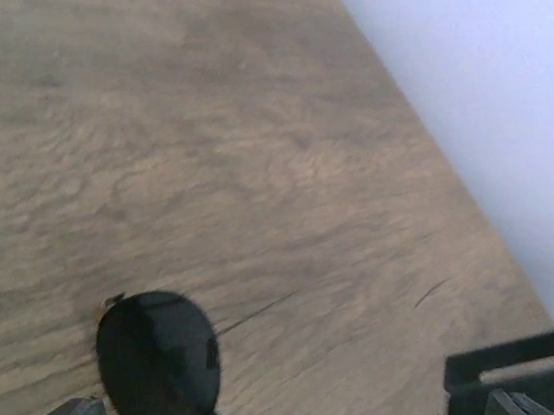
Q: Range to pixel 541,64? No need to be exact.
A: ~57 cm
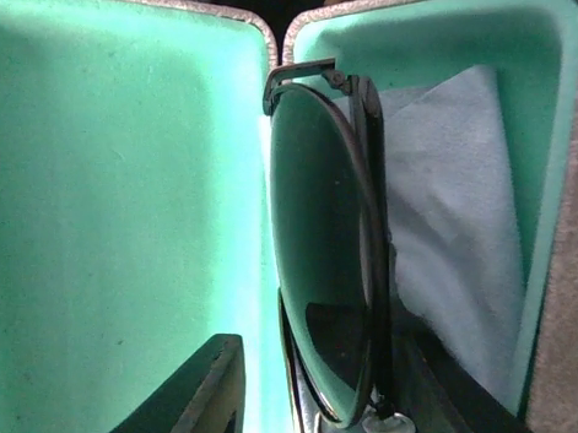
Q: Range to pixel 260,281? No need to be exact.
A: ~11 cm
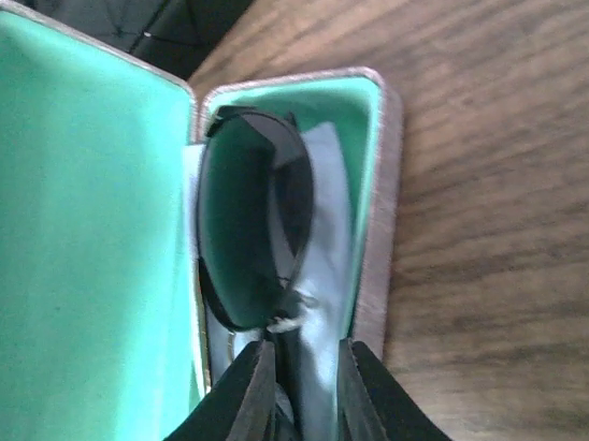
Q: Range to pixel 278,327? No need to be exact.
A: ~11 cm
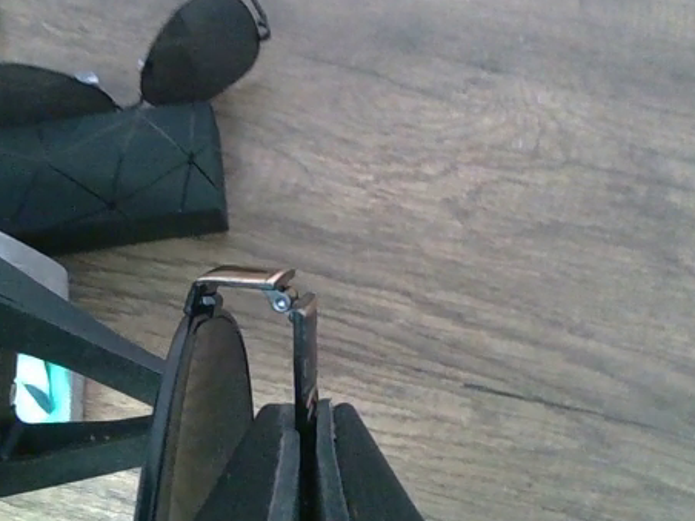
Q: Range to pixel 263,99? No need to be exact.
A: ~29 cm
